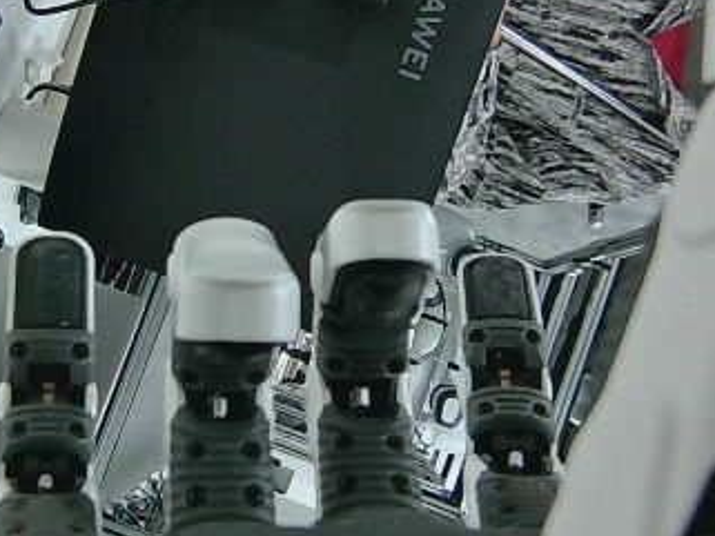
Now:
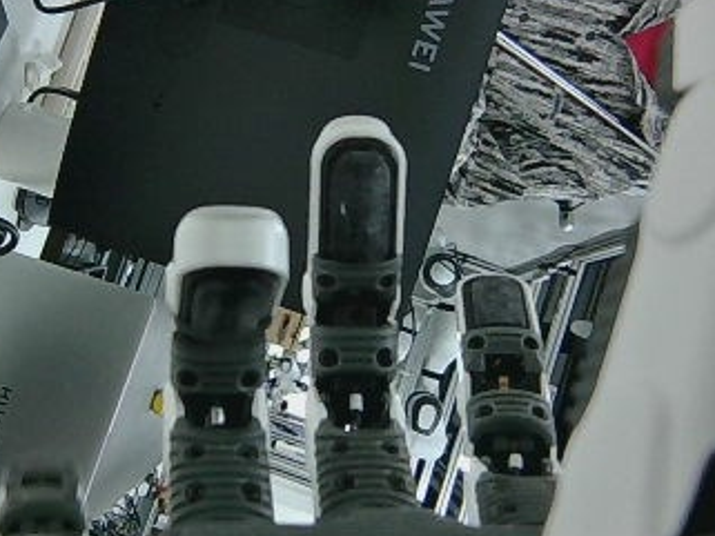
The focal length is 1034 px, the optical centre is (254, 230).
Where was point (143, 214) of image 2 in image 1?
[138, 217]
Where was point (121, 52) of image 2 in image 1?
[110, 54]
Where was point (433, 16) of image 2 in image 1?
[424, 23]
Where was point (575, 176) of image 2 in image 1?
[597, 179]
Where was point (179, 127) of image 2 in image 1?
[166, 132]
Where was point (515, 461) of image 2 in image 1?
on the gripper
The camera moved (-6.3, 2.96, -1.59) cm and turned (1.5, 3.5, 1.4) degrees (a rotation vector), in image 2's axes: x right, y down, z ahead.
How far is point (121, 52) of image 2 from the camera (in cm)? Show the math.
Same point in image 1: (110, 54)
Lens distortion: small
Corrected for the turn = (110, 54) rotated by (-1.5, -3.5, -1.4) degrees = (42, 84)
Parallax in x = 42 − 121 = -79 px
Pixels from centre = 42 − 254 = -212 px
Depth = (focal length × move right − pixels from centre × move ahead) ÷ parallax = (1034 × (-6.3) − (-212) × (-1.59)) ÷ (-79) = (-6514.2 − 337.08) ÷ (-79) = -6851.28 ÷ (-79) = 86.7 cm
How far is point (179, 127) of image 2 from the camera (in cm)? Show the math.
Same point in image 1: (166, 132)
Lens distortion: small
Corrected for the turn = (166, 132) rotated by (-1.5, -3.5, -1.4) degrees = (100, 162)
Parallax in x = 100 − 179 = -79 px
Pixels from centre = 100 − 254 = -154 px
Depth = (focal length × move right − pixels from centre × move ahead) ÷ parallax = (1034 × (-6.3) − (-154) × (-1.59)) ÷ (-79) = (-6514.2 − 244.86) ÷ (-79) = -6759.06 ÷ (-79) = 85.6 cm
